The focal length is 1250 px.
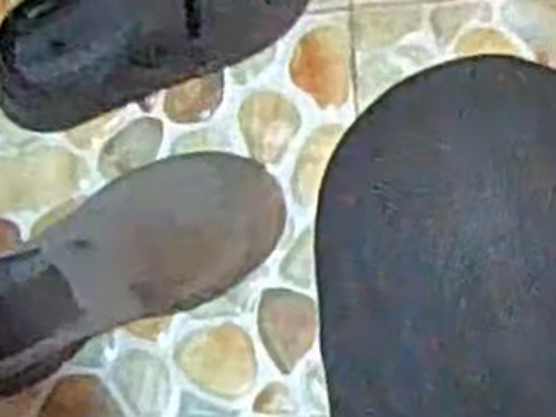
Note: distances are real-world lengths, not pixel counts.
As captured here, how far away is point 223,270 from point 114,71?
171mm

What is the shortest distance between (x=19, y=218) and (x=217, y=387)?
7.89 inches

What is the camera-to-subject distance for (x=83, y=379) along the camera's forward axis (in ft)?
3.020

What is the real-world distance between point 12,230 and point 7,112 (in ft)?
0.292

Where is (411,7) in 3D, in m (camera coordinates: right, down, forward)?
(0.099, -0.148, 0.932)

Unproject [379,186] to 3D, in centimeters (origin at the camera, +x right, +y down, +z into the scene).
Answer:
(3.4, -0.7, 41.9)

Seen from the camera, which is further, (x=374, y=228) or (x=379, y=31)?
(x=379, y=31)

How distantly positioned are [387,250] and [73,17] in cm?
57.7

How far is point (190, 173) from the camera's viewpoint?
886mm

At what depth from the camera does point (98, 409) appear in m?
0.914

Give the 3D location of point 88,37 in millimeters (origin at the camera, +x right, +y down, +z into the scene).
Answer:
(-139, -125, 936)

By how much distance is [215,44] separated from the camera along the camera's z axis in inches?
36.78

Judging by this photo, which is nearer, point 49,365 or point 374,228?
point 374,228

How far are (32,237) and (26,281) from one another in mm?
37

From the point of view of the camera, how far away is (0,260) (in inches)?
36.14

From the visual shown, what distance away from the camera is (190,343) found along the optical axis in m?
0.913

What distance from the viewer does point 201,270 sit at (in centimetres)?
90.7

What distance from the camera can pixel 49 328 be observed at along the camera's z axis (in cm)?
92.3

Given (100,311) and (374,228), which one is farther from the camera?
(100,311)

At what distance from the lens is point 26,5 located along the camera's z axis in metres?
0.940

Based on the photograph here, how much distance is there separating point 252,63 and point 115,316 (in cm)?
21.4
